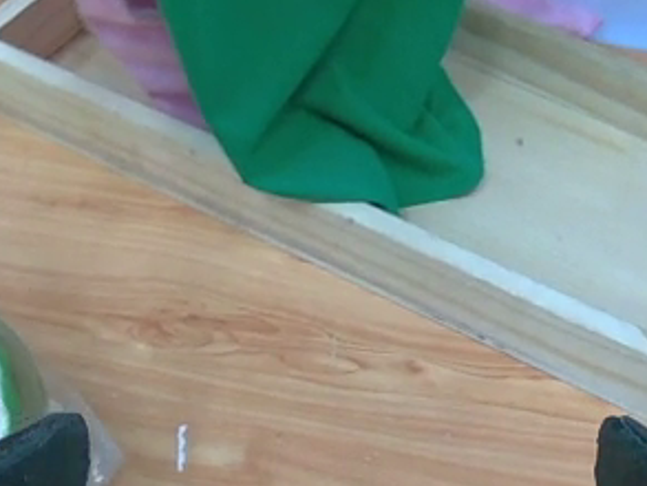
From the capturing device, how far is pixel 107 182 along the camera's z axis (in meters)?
0.556

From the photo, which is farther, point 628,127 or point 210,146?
point 628,127

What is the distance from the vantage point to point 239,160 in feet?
1.505

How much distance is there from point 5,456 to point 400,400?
1.193 ft

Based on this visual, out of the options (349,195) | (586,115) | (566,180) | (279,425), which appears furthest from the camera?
(586,115)

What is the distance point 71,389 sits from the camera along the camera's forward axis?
1.510 ft

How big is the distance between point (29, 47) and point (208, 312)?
9.11 inches

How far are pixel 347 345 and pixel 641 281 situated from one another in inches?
7.64

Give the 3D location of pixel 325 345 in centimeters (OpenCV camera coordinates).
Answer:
(0.2, 5.9, 48.9)

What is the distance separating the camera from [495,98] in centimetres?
63.0

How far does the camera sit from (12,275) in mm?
505

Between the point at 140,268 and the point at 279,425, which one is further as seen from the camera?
the point at 140,268

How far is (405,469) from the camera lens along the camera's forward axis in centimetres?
44.3

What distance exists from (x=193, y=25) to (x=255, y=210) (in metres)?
0.144

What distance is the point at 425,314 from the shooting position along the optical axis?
19.89 inches

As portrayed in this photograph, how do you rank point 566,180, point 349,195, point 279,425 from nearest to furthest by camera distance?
point 279,425 → point 349,195 → point 566,180

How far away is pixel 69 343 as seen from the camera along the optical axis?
47.9cm

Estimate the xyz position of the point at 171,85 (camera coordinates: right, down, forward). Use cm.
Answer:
(-8.9, -9.2, 52.4)

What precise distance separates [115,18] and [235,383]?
20.4 cm

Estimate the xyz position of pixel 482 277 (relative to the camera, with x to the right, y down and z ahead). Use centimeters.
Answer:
(8.6, 1.9, 46.2)

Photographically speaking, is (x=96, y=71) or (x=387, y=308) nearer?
(x=387, y=308)

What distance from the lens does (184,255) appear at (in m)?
0.524

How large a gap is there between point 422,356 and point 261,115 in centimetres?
16.1
